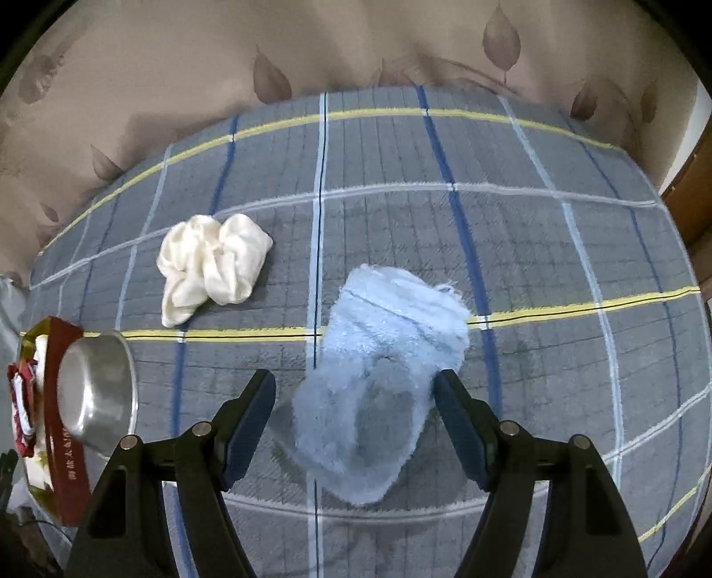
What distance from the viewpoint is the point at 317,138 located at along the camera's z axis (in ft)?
0.754

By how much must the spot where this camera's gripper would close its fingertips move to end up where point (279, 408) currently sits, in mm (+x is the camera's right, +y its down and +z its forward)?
(-46, 27, 21)

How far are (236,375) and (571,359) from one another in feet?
0.716

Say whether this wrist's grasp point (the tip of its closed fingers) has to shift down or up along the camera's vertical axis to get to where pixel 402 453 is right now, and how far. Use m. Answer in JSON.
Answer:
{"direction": "down", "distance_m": 0.035}

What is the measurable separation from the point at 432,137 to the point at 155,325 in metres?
0.295

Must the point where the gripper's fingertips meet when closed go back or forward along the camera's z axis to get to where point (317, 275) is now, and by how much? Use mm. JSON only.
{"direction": "forward", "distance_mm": 50}

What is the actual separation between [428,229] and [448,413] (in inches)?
5.02

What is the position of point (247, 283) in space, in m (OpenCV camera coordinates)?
(-0.068, -0.012, 0.165)

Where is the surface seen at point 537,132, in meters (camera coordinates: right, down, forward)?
(0.205, -0.190, 0.212)

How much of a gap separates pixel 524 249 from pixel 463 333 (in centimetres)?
9.6

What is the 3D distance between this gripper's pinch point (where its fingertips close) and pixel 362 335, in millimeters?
20

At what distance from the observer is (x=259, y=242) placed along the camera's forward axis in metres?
0.176

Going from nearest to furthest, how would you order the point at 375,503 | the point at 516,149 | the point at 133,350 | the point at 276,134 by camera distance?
1. the point at 375,503
2. the point at 133,350
3. the point at 516,149
4. the point at 276,134

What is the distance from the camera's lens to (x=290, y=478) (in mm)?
132

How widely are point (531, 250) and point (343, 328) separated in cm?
14.5

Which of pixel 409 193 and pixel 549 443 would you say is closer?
pixel 549 443

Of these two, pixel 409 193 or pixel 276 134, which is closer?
pixel 409 193

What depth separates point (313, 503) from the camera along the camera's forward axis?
0.125 metres

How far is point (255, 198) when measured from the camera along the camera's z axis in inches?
8.43

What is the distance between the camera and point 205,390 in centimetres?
15.8

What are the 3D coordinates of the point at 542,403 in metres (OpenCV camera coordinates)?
(0.113, 0.061, 0.128)

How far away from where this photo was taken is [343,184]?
8.09 inches

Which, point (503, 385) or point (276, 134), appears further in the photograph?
point (276, 134)

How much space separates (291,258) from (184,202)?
15.8cm

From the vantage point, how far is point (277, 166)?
0.737 feet

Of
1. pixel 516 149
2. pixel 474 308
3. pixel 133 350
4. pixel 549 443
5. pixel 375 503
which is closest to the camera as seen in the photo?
pixel 549 443

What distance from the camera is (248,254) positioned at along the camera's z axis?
0.166 metres
